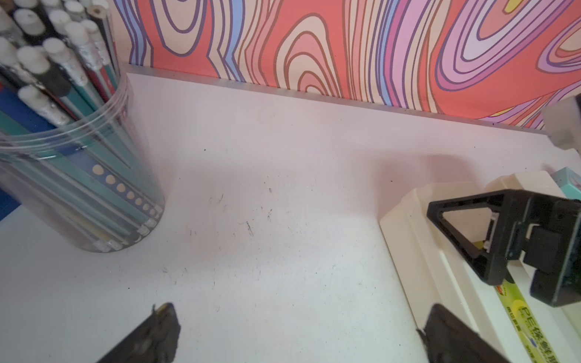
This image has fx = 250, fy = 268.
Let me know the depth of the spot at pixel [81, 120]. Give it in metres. 0.123 metres
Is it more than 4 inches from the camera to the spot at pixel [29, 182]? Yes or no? yes
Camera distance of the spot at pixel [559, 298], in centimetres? 16.0 centimetres
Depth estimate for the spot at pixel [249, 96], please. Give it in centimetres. 37.2 centimetres
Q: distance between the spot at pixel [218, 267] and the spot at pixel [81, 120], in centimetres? 16.5 centimetres
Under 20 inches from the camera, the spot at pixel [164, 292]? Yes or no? yes
